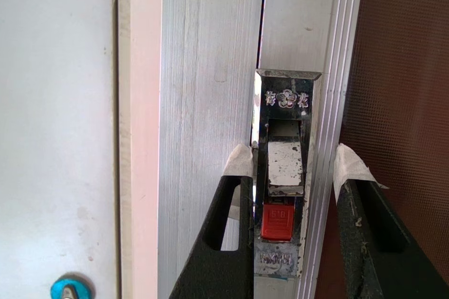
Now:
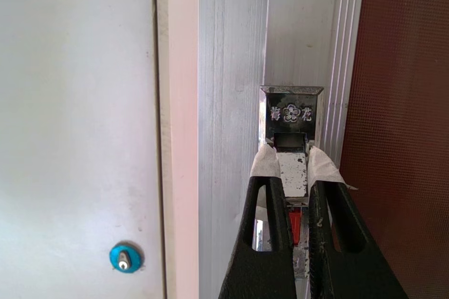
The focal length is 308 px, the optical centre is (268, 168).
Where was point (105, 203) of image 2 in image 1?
[46, 228]
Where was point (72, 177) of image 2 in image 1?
[3, 194]
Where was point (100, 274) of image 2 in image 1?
out of view
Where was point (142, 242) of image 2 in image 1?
[92, 274]
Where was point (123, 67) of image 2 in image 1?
[73, 59]
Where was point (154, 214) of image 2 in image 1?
[109, 242]
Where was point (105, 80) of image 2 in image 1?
[49, 75]
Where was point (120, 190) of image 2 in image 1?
[67, 211]
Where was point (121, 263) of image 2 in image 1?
out of view
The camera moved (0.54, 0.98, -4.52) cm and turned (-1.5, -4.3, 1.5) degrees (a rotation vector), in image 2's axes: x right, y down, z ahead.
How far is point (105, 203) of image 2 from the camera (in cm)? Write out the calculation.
Match in image 1: (46, 228)
Lens distortion: small
With the camera's turn undone = (46, 228) rotated by (1.5, 4.3, -1.5) degrees = (82, 222)
Shift in x = 82 - 105 = -23 px
Pixels from centre = 82 - 268 = -186 px
Depth = (focal length * move right - pixels from centre * move ahead) / shift = (308 * 0.54 - (-186) * (-4.52)) / (-23) = (166.32 - 840.72) / (-23) = -674.4 / (-23) = 29.3 cm
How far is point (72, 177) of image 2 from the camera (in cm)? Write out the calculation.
Match in image 1: (3, 194)
Lens distortion: small
With the camera's turn undone = (3, 194) rotated by (1.5, 4.3, -1.5) degrees = (42, 191)
Shift in x = 42 - 72 = -30 px
Pixels from centre = 42 - 268 = -226 px
Depth = (focal length * move right - pixels from centre * move ahead) / shift = (308 * 0.54 - (-226) * (-4.52)) / (-30) = (166.32 - 1021.52) / (-30) = -855.2 / (-30) = 28.5 cm
